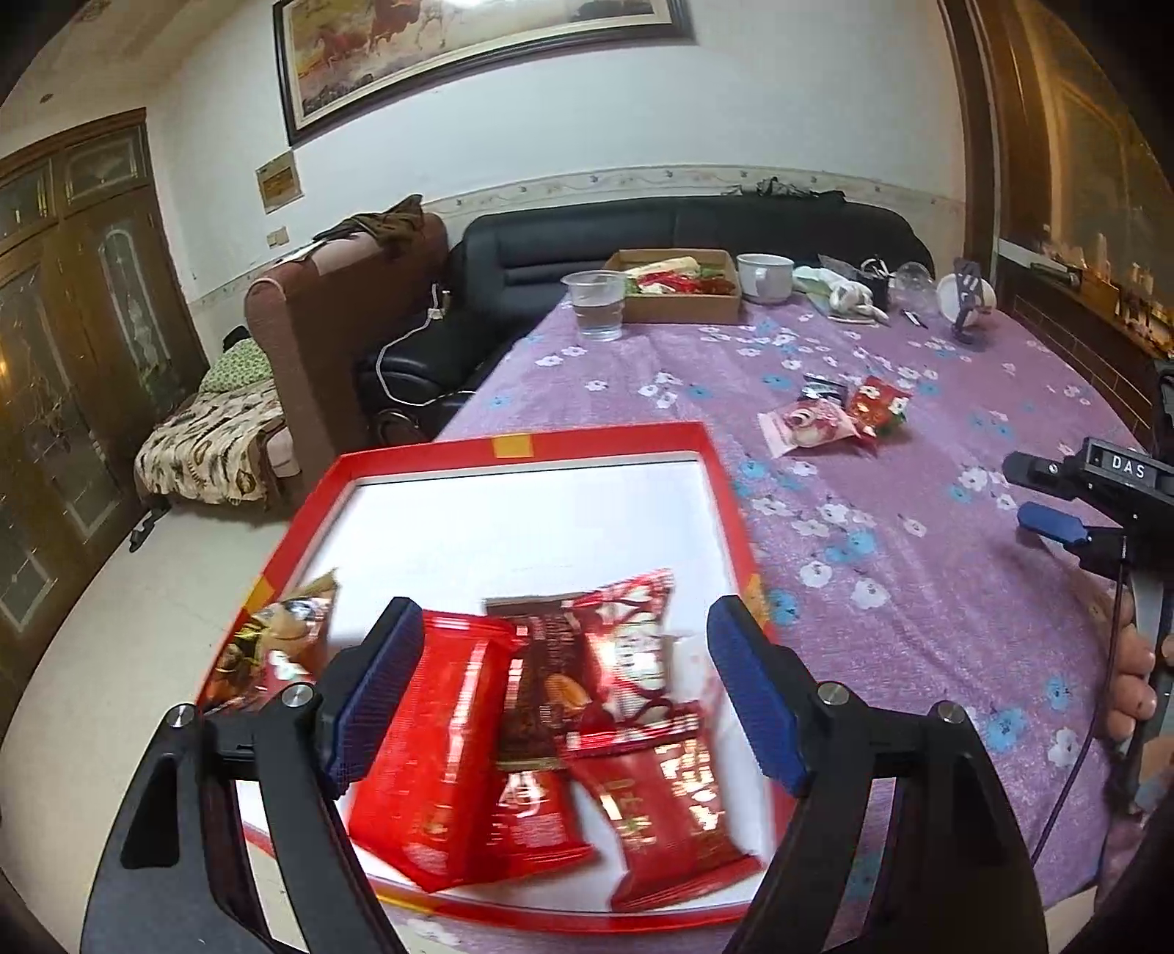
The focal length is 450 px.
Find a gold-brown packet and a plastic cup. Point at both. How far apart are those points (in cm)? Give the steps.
Gold-brown packet: pixel (271, 645), depth ≈ 15.1 cm
Plastic cup: pixel (596, 305), depth ≈ 49.4 cm
Offset across the image ≈ 31.4 cm
Depth offset = 49.4 − 15.1 = 34.3 cm
Distance = √(offset across the image² + depth offset²) = √(31.4² + 34.3²) = 46.5 cm
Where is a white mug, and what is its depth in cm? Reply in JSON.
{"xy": [763, 277], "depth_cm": 53.8}
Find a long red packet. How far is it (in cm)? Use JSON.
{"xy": [440, 741], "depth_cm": 12.9}
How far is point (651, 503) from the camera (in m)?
0.266
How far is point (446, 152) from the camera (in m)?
1.512
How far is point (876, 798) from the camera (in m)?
0.114
